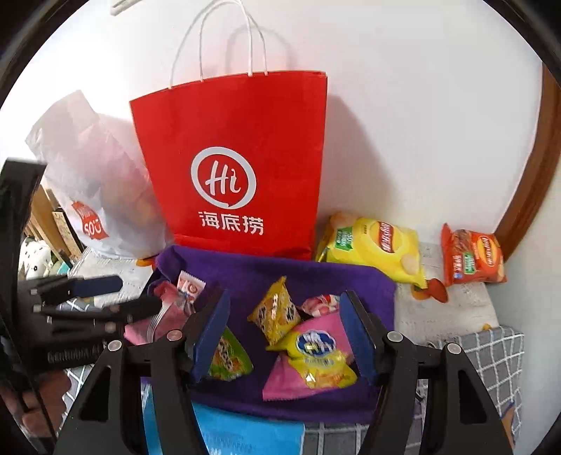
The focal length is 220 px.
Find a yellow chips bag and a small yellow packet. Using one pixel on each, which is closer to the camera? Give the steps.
Yellow chips bag: at (377, 244), depth ≈ 31.8 cm
Small yellow packet: at (275, 315), depth ≈ 20.3 cm
Compare the depths: 20.3 < 31.8
Closer to the camera: small yellow packet
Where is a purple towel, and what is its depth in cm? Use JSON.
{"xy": [248, 277], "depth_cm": 31.3}
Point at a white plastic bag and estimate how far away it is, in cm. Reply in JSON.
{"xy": [104, 191], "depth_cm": 22.8}
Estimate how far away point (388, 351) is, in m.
0.067
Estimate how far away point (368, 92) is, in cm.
23.4
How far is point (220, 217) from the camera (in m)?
0.280
